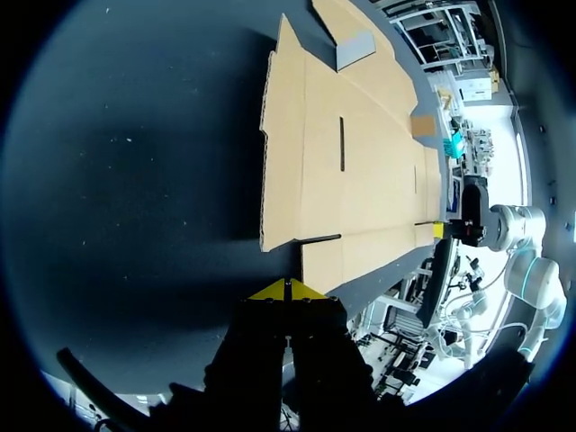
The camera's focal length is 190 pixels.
Is the spot at (211, 237) in front of the spot at (417, 141), as seen from the camera? Answer: Yes.
Along the viewing direction, how far away is the spot at (256, 193)? Answer: ~0.096 metres.
How long would a straight line from the spot at (224, 178) to the spot at (211, 237) be? Answer: ~0.028 metres.
Straight-line distance, the spot at (256, 193) to the spot at (417, 141)? Answer: ~0.308 metres.
